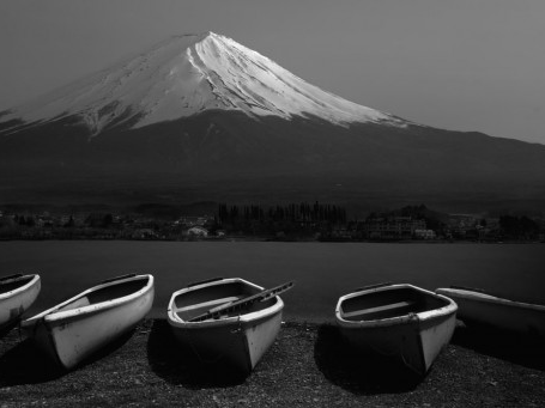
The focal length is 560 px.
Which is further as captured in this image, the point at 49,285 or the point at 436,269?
the point at 436,269

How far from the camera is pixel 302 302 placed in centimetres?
2419

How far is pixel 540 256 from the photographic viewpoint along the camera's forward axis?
55.8 meters

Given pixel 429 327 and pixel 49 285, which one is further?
pixel 49 285

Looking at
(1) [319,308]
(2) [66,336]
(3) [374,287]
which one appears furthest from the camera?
(1) [319,308]

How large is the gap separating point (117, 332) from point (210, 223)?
5936 cm

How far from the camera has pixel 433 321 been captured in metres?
12.2

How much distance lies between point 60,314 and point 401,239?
62.4 m

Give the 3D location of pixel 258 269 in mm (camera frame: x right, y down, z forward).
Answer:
(-1076, 4571, 38861)

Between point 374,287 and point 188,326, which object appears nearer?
point 188,326

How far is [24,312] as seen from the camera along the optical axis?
17.0m

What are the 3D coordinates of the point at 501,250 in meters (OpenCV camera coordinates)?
(23.08, 4.84, 61.16)

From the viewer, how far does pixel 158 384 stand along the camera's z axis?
12.1 meters

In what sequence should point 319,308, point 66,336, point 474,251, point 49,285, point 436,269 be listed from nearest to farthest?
point 66,336
point 319,308
point 49,285
point 436,269
point 474,251

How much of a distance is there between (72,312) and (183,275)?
74.1ft

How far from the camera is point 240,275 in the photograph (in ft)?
114

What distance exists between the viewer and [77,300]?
49.9ft

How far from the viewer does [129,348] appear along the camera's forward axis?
1469 centimetres

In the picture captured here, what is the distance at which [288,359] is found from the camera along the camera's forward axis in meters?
14.4

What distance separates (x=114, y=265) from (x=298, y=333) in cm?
2569

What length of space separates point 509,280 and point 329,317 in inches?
896

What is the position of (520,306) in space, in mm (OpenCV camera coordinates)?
(6278, 2660, 15405)

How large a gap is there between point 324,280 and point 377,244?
33.7m
